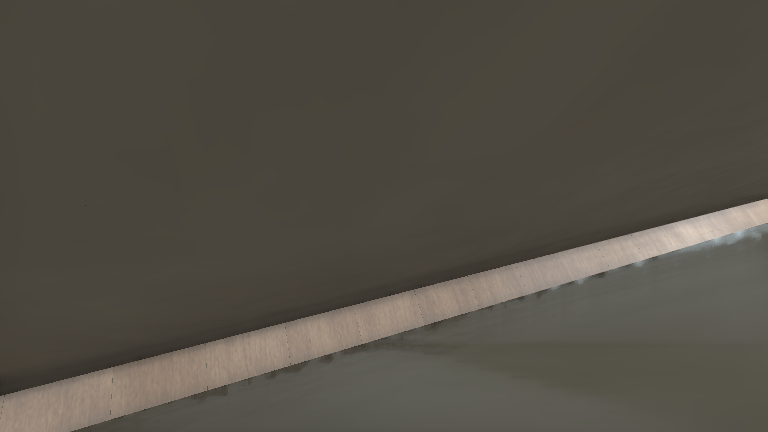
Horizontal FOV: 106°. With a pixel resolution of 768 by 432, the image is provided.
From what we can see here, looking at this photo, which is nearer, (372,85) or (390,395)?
(390,395)

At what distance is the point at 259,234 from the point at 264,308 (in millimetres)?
414

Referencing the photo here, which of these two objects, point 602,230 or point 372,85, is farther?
point 602,230

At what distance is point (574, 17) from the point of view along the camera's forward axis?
140mm

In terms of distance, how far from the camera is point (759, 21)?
0.181 metres

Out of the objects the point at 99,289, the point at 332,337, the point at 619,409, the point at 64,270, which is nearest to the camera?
the point at 619,409

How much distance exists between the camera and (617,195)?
53.4cm

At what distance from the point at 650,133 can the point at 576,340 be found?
33.3 centimetres

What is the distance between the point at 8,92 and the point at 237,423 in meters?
0.146

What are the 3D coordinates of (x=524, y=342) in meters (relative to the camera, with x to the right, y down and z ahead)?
(0.050, 0.045, 0.105)

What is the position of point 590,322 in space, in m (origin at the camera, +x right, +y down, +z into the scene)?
(0.075, 0.039, 0.106)

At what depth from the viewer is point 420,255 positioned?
1.806 feet

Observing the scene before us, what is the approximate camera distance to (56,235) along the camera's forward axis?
0.188 metres

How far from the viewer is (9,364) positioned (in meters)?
0.467

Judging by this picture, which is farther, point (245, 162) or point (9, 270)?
point (9, 270)

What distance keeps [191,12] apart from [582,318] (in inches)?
7.24

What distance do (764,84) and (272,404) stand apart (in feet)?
1.542

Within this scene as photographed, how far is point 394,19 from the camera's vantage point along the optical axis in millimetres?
117

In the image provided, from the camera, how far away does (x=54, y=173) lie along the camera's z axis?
0.142m

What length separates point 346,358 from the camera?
352mm

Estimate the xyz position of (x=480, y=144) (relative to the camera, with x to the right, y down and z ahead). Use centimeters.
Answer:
(7.5, -5.6, 22.8)

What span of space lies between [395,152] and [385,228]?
0.517 ft

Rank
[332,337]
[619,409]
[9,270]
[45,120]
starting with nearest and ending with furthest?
[619,409]
[45,120]
[9,270]
[332,337]
